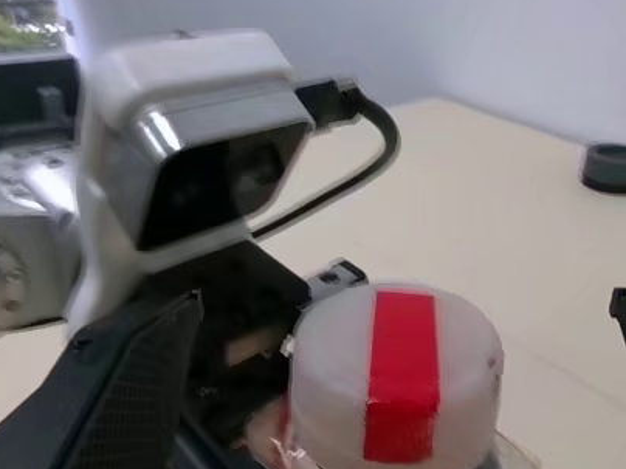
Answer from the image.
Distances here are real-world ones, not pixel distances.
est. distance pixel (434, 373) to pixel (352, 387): 1.4 centimetres
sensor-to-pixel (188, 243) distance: 17.5 centimetres
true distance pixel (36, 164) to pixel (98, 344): 17.4 centimetres
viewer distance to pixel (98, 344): 7.8 centimetres
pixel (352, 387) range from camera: 10.0 centimetres
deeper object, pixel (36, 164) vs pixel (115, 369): pixel (36, 164)
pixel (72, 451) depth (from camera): 6.2 centimetres
